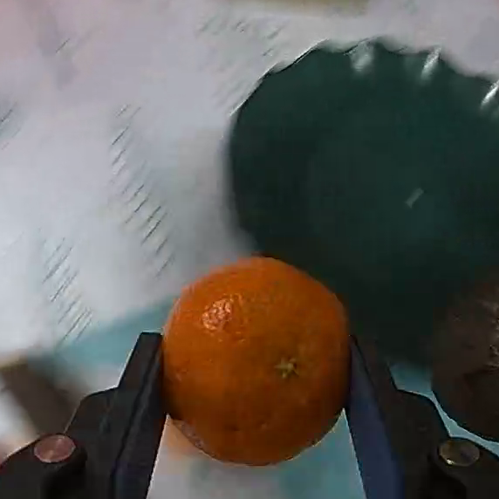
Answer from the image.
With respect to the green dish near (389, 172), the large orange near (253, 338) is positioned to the left in the frame.
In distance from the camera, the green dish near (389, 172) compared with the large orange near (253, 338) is farther.
